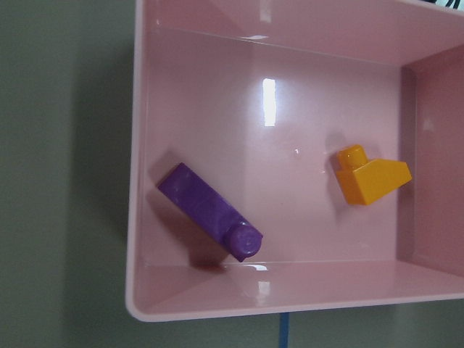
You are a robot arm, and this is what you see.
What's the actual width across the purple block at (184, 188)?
Around 3.1 centimetres.

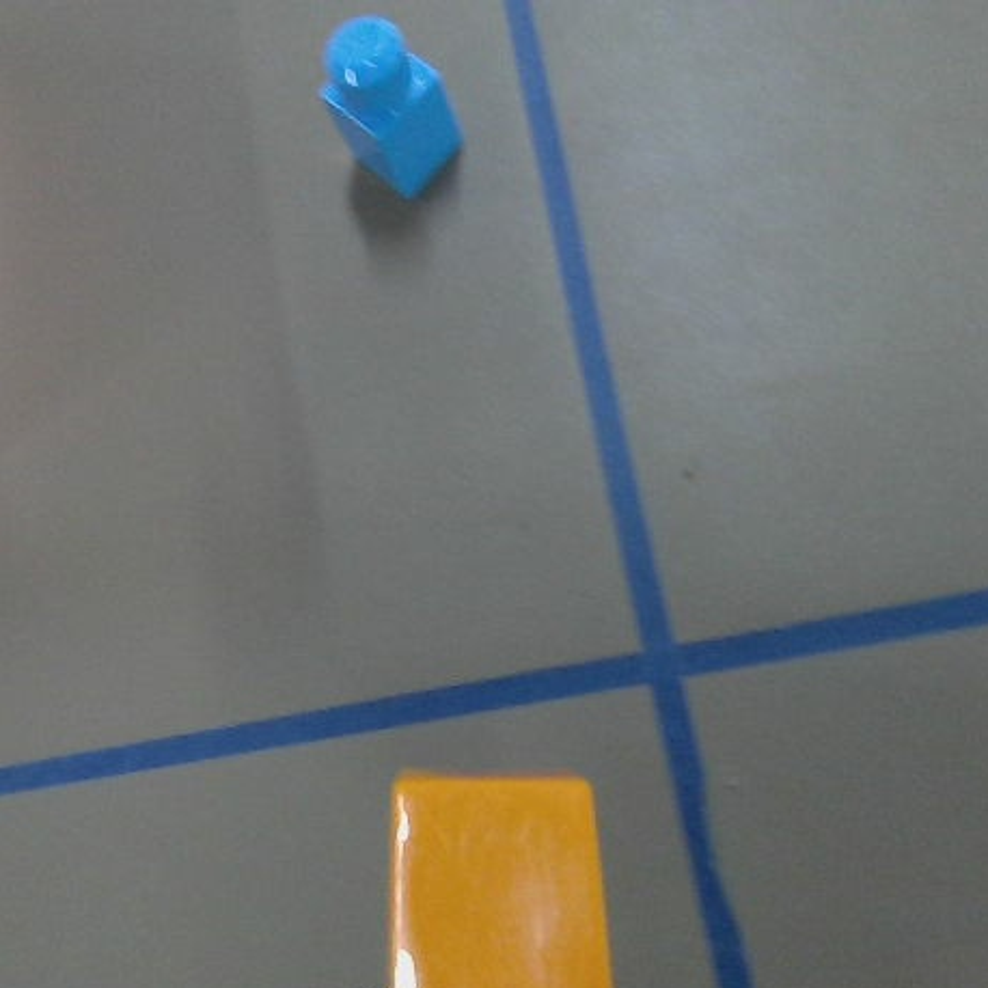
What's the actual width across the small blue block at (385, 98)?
Around 3.8 centimetres.

